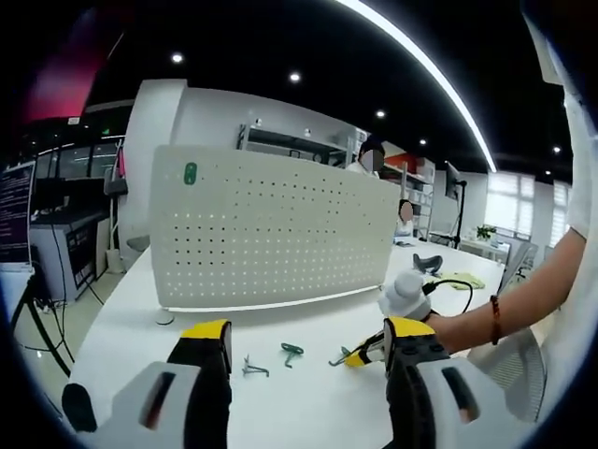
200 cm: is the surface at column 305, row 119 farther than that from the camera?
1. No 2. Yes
2

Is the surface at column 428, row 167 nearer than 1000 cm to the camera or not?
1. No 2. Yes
2

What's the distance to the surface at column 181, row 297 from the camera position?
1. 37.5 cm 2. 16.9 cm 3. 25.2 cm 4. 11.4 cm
1

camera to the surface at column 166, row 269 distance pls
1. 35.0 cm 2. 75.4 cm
1

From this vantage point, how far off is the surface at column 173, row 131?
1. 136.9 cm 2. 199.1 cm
2

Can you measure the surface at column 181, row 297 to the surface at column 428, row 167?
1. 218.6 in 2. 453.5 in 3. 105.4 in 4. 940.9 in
1

